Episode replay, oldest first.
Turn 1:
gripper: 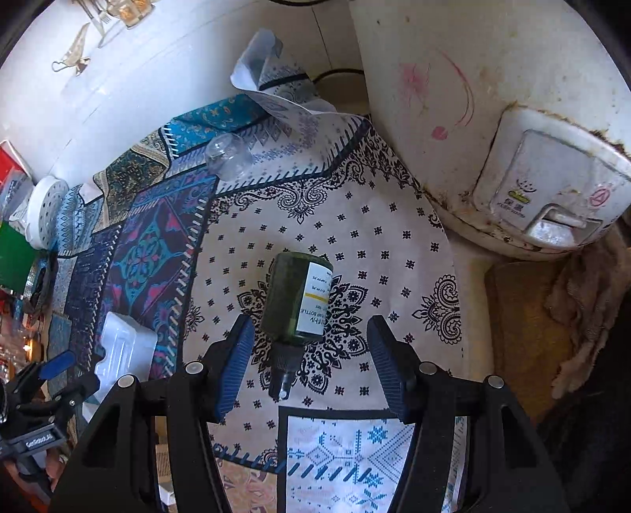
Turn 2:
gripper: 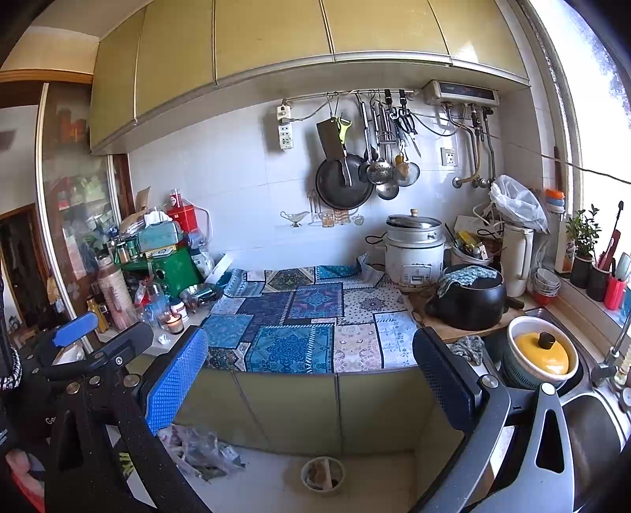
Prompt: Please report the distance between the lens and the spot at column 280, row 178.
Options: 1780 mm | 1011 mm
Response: 1011 mm

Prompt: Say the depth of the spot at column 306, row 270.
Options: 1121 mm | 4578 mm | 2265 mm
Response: 1121 mm

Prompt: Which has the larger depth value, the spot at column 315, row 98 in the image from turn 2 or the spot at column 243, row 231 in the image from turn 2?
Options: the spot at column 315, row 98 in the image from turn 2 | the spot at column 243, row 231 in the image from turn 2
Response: the spot at column 243, row 231 in the image from turn 2

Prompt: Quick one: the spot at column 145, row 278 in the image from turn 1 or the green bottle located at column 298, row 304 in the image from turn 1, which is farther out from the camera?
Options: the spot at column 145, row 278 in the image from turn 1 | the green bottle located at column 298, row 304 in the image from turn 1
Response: the spot at column 145, row 278 in the image from turn 1

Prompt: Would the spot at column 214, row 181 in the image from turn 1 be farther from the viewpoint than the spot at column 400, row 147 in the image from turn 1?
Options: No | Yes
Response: Yes

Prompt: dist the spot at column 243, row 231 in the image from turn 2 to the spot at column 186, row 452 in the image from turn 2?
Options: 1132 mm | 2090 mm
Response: 1132 mm

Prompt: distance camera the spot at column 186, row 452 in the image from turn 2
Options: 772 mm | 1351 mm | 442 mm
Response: 772 mm

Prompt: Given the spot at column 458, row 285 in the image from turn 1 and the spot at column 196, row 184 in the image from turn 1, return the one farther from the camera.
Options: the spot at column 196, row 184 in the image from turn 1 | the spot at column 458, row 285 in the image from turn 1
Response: the spot at column 196, row 184 in the image from turn 1

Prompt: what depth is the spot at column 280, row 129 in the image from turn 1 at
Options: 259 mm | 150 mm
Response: 259 mm

